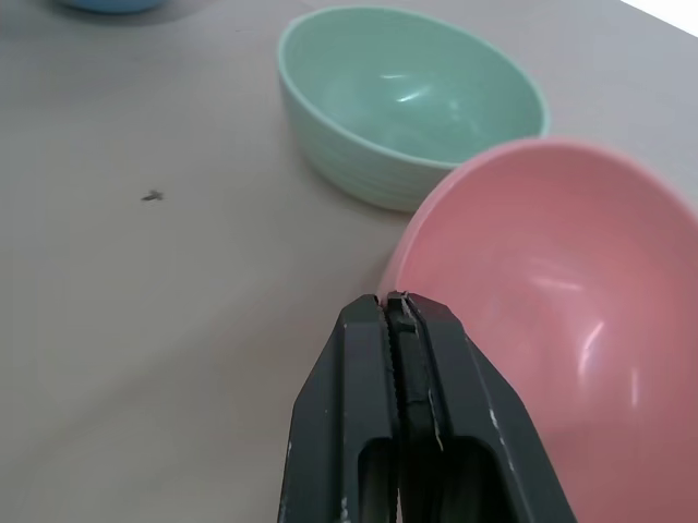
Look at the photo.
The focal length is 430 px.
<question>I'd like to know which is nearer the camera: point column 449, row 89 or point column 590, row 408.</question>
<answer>Point column 590, row 408</answer>
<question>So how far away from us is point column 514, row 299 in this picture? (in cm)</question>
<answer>About 16.4 centimetres</answer>
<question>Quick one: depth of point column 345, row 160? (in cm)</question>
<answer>About 18.3 centimetres</answer>
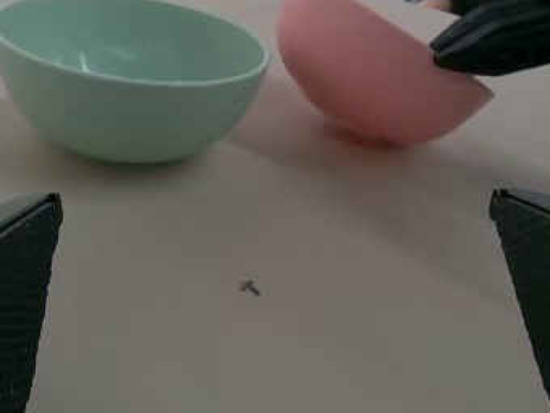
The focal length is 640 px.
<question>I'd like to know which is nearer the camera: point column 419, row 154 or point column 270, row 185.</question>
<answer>Point column 270, row 185</answer>
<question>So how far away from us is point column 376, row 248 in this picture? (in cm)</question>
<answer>About 28.4 centimetres</answer>
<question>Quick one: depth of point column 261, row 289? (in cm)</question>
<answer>About 24.5 centimetres</answer>
